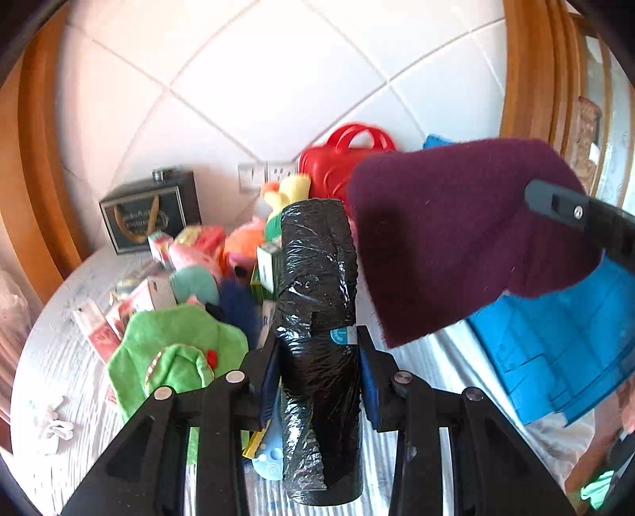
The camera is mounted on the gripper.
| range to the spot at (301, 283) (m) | 0.11 |
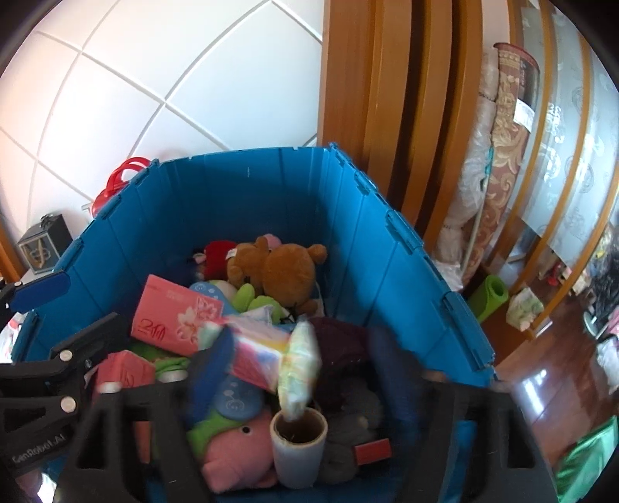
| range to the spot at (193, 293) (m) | 0.29 |
